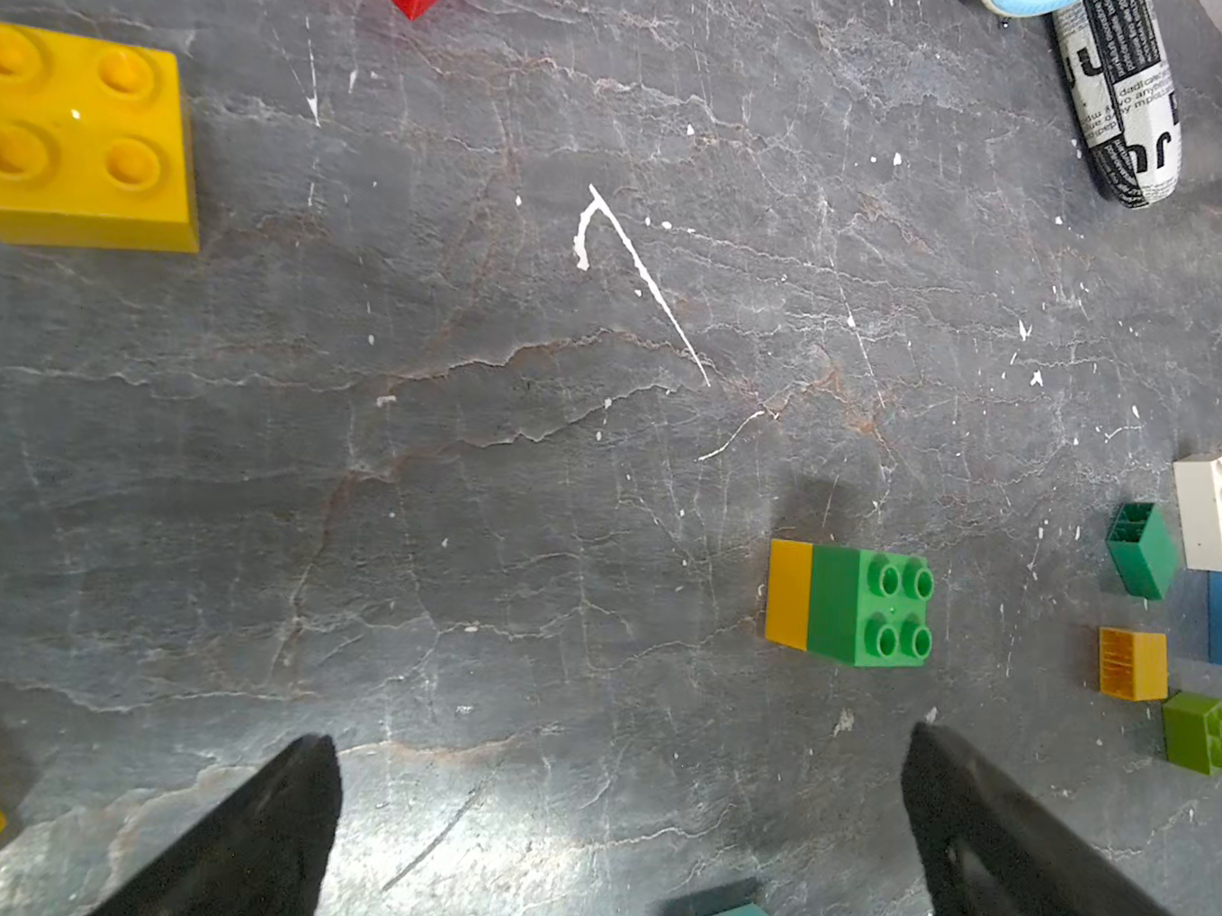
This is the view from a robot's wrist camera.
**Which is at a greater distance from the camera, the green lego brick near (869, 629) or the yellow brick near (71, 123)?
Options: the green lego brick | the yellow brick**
the green lego brick

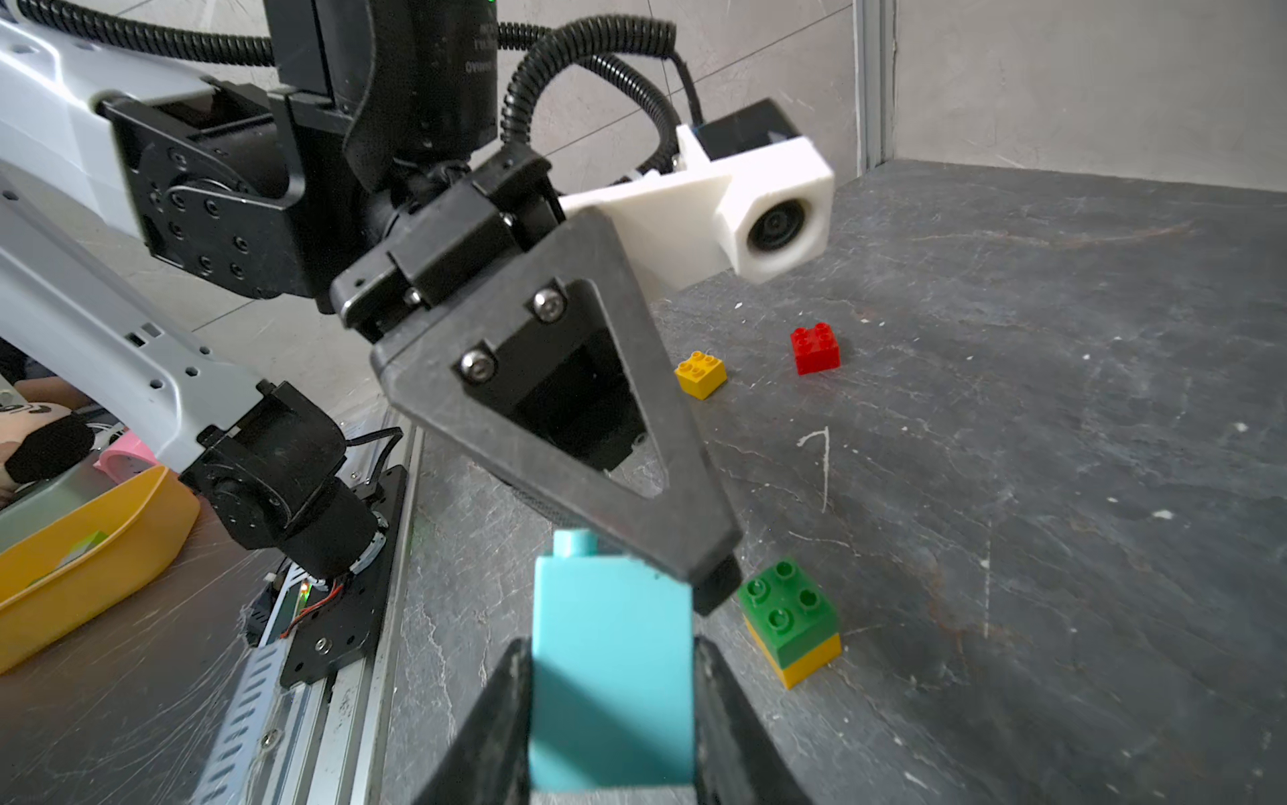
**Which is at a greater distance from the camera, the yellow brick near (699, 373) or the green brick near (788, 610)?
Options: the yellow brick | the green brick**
the yellow brick

